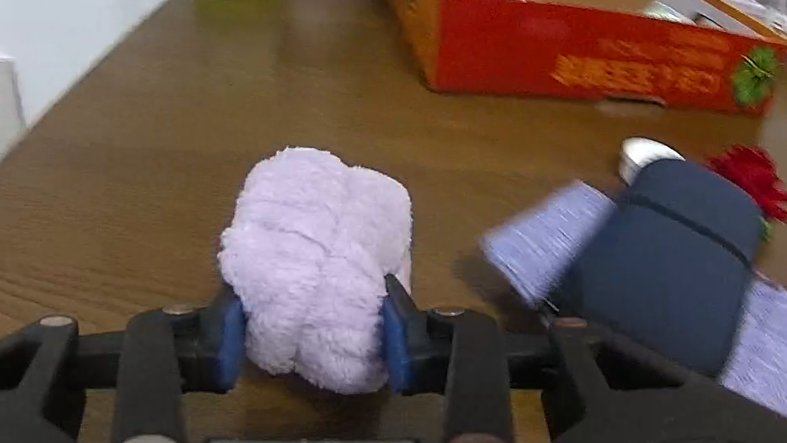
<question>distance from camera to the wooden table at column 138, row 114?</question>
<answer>~12.9in</answer>
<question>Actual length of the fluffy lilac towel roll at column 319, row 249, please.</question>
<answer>~2.3in</answer>
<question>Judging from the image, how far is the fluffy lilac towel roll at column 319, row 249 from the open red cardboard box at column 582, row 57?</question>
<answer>~11.6in</answer>
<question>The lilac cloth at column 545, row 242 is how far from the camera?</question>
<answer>~7.7in</answer>
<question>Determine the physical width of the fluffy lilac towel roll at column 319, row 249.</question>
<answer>~1.6in</answer>
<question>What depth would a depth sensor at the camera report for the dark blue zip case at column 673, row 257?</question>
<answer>~6.5in</answer>
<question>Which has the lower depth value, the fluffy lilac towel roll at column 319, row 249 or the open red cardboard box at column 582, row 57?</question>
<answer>The fluffy lilac towel roll</answer>
